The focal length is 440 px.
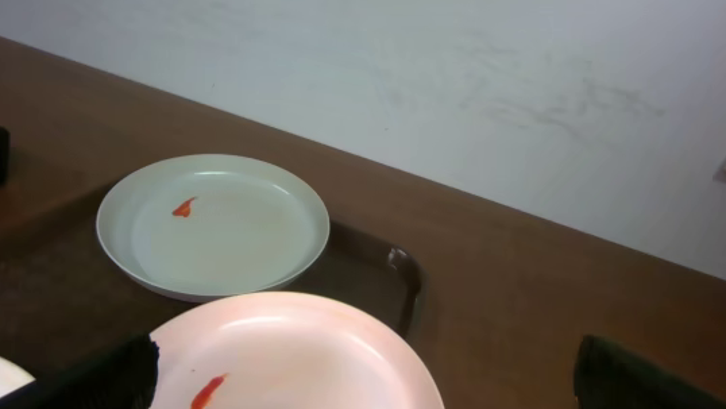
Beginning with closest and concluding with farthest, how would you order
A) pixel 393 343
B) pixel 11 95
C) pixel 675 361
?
pixel 393 343, pixel 675 361, pixel 11 95

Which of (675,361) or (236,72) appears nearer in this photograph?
(675,361)

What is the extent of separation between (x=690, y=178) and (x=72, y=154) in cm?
74.3

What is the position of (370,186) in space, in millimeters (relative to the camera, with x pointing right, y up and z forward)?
(10, 23, 573)

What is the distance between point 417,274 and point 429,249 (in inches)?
2.92

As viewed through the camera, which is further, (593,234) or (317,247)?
(593,234)

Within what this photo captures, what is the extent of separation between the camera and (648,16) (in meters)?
0.499

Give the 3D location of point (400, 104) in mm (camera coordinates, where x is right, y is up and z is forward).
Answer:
(52, 140, 609)

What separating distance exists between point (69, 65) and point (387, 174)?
517 millimetres

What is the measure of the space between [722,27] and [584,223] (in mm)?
281

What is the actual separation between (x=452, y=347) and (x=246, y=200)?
23.9 centimetres

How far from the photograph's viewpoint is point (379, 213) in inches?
20.40

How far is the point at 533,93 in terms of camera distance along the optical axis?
56.4 centimetres

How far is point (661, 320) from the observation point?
18.78 inches

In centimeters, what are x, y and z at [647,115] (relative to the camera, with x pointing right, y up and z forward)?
(35.8, 11.2, 54.5)

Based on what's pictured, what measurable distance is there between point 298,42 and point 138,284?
1.326ft

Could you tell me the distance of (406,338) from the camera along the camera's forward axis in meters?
0.344

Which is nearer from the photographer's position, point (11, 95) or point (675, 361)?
point (675, 361)

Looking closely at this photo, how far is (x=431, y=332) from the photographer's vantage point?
0.367 m

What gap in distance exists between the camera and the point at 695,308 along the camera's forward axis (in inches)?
20.49

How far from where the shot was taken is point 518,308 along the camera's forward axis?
428mm

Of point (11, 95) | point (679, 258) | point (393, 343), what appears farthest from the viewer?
point (679, 258)

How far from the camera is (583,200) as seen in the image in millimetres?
611
